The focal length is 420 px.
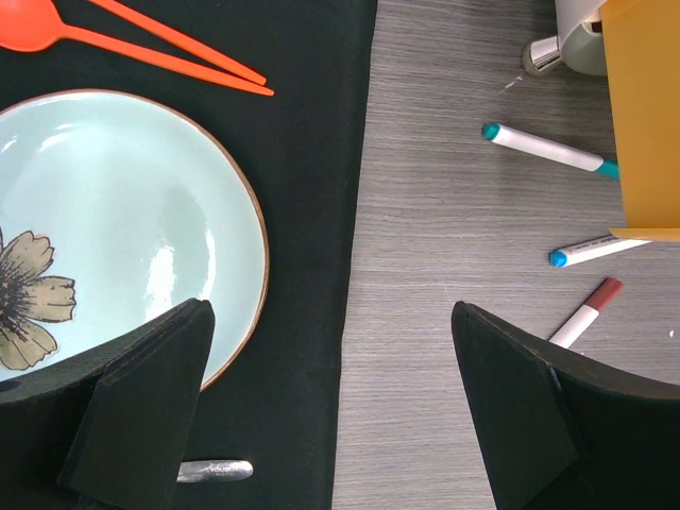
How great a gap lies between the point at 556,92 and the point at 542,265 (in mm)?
129

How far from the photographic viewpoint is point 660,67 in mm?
180

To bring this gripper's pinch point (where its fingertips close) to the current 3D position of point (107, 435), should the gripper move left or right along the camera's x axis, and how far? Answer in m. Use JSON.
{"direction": "left", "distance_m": 0.043}

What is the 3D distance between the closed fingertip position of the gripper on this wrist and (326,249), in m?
0.134

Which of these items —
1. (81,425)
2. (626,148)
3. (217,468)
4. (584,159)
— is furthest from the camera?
(584,159)

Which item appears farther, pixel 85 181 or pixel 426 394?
pixel 426 394

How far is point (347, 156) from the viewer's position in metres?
0.282

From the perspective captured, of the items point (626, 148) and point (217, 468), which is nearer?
point (626, 148)

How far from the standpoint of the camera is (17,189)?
24.9 centimetres

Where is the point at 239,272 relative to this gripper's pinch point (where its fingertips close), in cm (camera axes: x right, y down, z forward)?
(-6.1, -0.9, 11.5)

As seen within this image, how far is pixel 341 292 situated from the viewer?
28.9cm

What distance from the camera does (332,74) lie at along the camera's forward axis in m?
0.277

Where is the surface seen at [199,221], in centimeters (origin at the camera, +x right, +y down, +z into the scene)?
(-9.0, -2.3, 26.4)

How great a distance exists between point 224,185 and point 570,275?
0.263 meters

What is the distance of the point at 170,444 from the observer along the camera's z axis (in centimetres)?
11.2

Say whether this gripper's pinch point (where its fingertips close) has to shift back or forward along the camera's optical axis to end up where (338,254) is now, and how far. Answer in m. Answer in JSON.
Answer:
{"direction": "forward", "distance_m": 0.135}

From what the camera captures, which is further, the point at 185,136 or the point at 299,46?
the point at 299,46

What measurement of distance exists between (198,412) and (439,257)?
0.651 feet

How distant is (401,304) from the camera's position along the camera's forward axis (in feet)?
0.992

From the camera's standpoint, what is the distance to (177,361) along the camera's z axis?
0.116 metres

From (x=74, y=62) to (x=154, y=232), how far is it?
0.116 m

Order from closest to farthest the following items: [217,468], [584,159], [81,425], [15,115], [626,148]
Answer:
[81,425], [626,148], [15,115], [217,468], [584,159]

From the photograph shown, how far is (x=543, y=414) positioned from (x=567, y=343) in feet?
0.879

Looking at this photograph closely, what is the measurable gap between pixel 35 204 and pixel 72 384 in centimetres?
23.4

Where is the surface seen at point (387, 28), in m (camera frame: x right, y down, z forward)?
(0.032, -0.160, 0.289)

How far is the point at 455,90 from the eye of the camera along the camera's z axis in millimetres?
298

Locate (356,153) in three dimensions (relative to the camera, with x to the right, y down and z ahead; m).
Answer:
(0.011, -0.071, 0.284)
